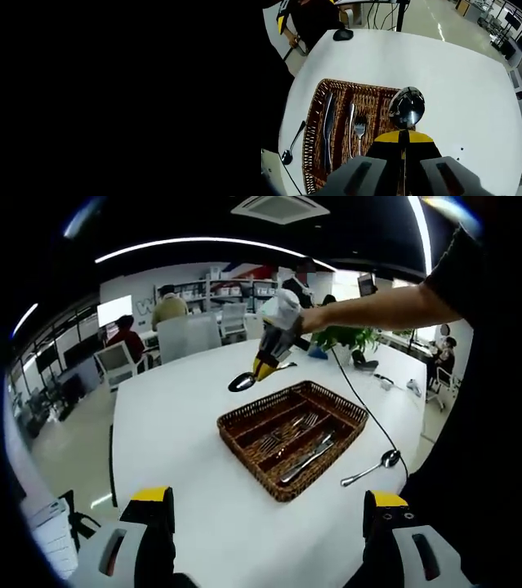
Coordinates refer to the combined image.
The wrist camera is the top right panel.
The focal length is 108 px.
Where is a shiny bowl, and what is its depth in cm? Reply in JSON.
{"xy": [406, 108], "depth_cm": 12.5}
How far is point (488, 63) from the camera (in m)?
0.482
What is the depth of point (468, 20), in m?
3.485
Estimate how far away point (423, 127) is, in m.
0.257
